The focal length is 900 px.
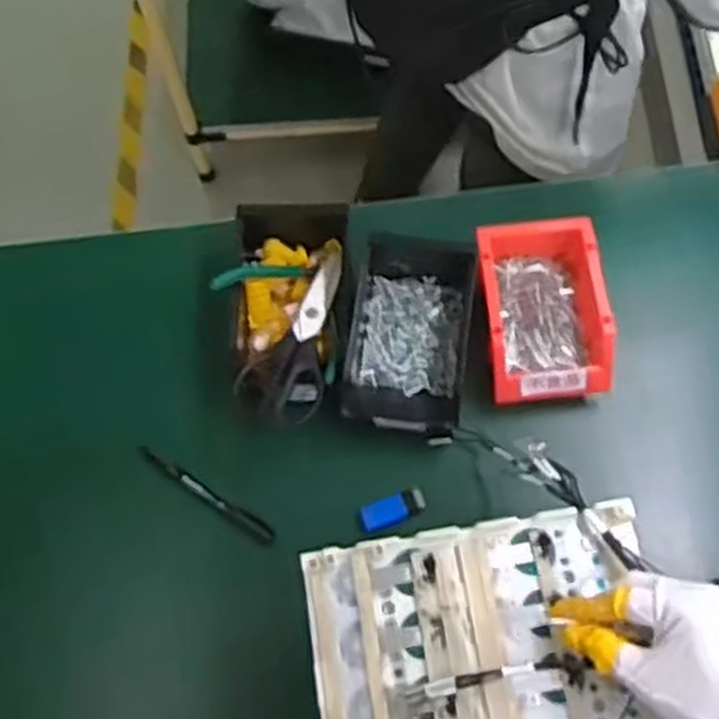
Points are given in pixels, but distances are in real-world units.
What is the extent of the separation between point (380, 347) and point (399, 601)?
0.976 feet

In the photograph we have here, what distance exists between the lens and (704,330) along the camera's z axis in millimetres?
908

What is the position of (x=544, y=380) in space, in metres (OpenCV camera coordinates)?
(0.170, 0.019, 0.817)

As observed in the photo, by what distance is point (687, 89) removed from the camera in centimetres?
144.4

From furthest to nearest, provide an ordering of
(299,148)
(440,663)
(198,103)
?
(299,148) → (198,103) → (440,663)

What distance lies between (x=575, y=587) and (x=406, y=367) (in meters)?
0.30

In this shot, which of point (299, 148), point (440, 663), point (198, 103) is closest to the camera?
point (440, 663)

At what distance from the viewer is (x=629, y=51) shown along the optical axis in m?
1.01

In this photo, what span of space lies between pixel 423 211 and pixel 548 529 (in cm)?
36.7

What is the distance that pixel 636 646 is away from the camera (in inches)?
21.66

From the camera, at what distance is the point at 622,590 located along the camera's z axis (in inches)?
22.47

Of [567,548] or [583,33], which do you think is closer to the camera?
[567,548]

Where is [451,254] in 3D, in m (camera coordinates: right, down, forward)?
(0.091, -0.103, 0.871)

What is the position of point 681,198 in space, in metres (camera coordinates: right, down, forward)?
(0.342, -0.171, 0.933)

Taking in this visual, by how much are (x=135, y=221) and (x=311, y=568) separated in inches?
57.72

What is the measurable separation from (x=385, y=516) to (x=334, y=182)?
142.6 cm

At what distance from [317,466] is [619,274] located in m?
0.38

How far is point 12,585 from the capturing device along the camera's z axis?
0.79 m

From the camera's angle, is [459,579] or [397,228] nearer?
[459,579]

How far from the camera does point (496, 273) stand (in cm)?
83.0

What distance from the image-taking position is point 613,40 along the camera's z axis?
0.97 m

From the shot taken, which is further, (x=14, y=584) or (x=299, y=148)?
(x=299, y=148)

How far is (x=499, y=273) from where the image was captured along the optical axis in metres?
0.85
